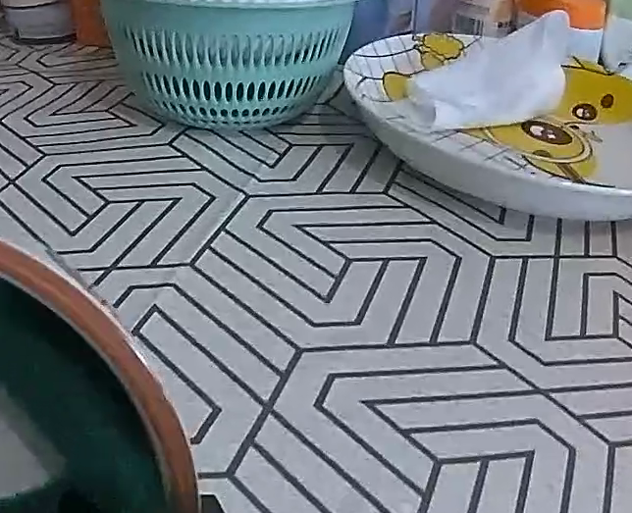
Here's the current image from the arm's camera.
[request] How far would I have to move to get from the tissue seen at column 497, row 81 to the point at column 531, row 131 in a straight line, in millimeters? Number only. If it isn't there, say "null".
[reply] 33
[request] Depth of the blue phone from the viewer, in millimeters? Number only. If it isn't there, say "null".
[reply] null
[request] Estimate the camera's range to the point at column 215, row 419. (in millimeters) Number only.
[reply] 219
